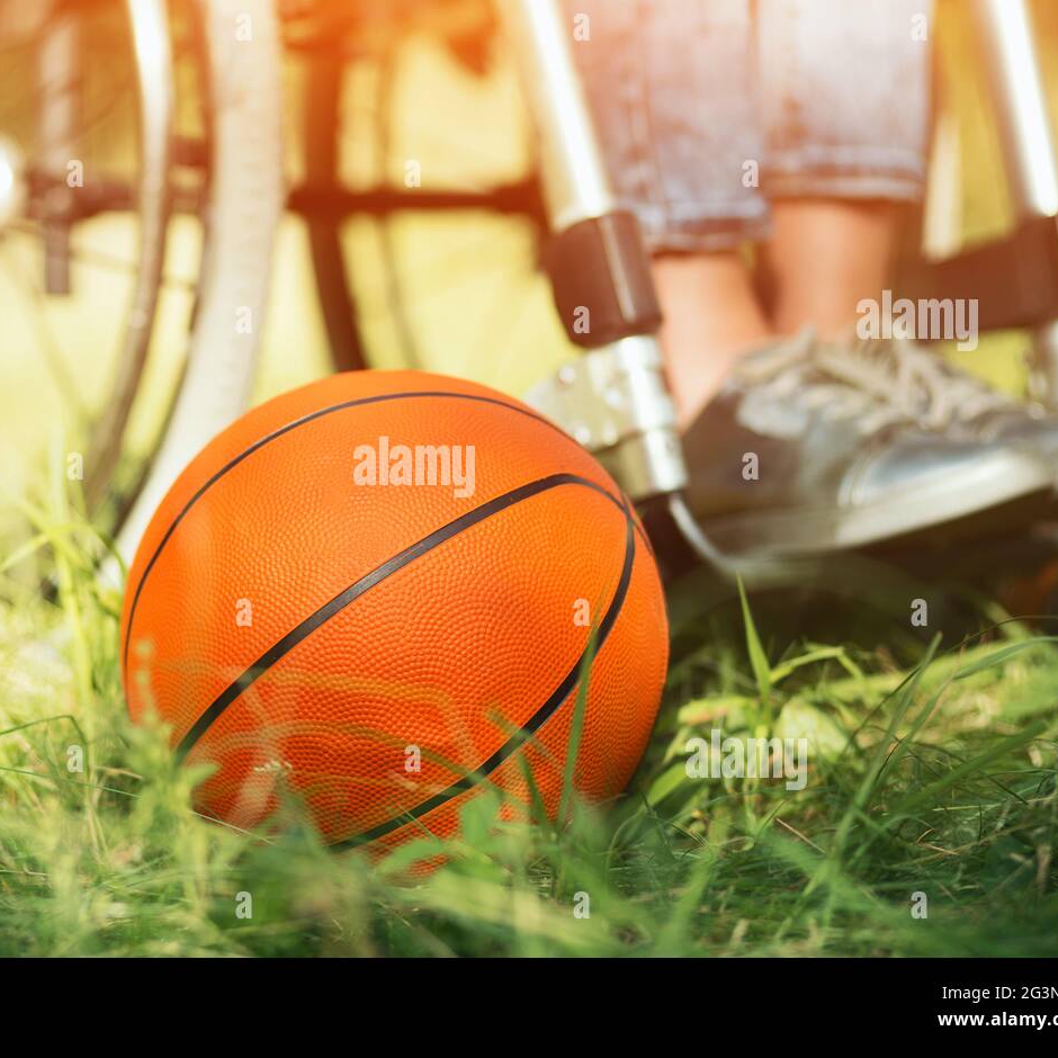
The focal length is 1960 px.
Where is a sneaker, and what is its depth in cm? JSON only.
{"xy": [842, 463], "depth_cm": 110.1}
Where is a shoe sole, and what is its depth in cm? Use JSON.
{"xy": [896, 516], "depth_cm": 107.8}
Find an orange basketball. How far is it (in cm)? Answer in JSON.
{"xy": [393, 609], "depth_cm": 87.8}
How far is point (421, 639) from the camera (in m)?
0.876
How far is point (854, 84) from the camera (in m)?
1.211
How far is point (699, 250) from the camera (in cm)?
121.4
